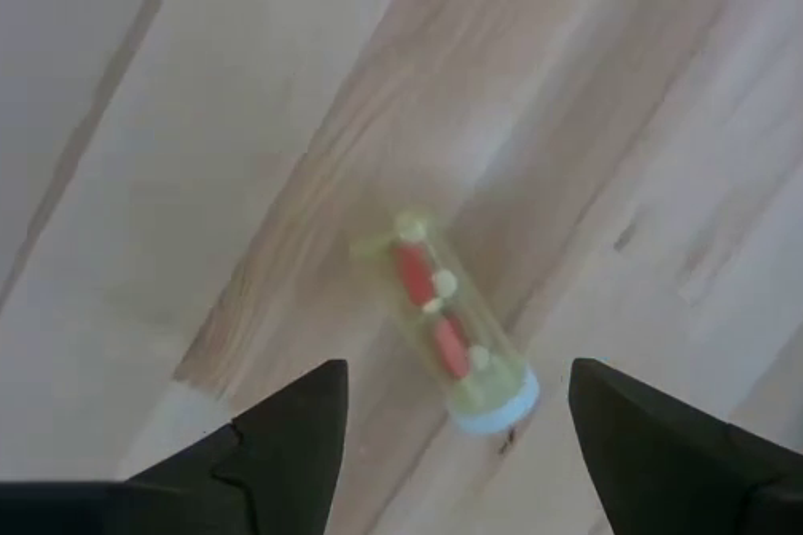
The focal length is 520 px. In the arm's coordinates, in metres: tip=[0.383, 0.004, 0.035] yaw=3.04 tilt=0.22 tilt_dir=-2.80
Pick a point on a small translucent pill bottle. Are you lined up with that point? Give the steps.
Small translucent pill bottle: pixel (450, 327)
Where the gripper would land: (416, 311)
Offset right in the picture ≈ 0.011 m
Offset up in the picture ≈ -0.006 m
Picture right, in the arm's axes = (cos(yaw), sin(yaw)) = (cos(3.04), sin(3.04)) = (-0.995, 0.101)
Picture up, in the arm's axes = (-sin(yaw), cos(yaw)) = (-0.101, -0.995)
Move = offset right * picture right + offset up * picture up = 0.011 * (-0.995, 0.101) + (-0.006) * (-0.101, -0.995) = (-0.010, 0.007) m
Goal = tip + move = (0.383, 0.004) + (-0.010, 0.007) = (0.373, 0.011) m
Length of the move = sqrt((-0.010)^2 + 0.007^2) = 0.012 m
Lined up (within 0.02 m)? 0.012 < 0.02, so yes
